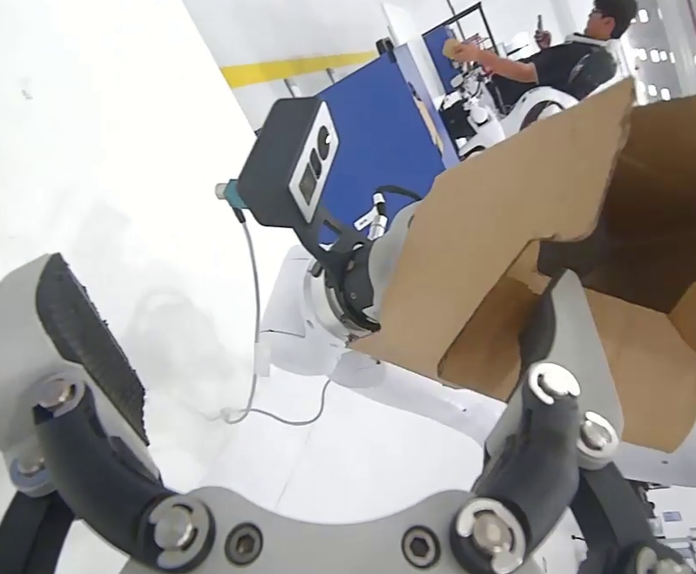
The camera sees point 469,83 at a depth of 1.95 m.
The camera sees point 674,54 at a depth of 5.95 m.
The camera sees point 543,92 at a depth of 2.11 m.
The camera sees point 304,84 at a depth of 2.37 m.
The camera sees point 20,38 at a depth of 0.32 m.
The camera sees point 263,95 at a depth of 1.95 m.
Measured from the camera, point 187,169 is 0.46 m away.
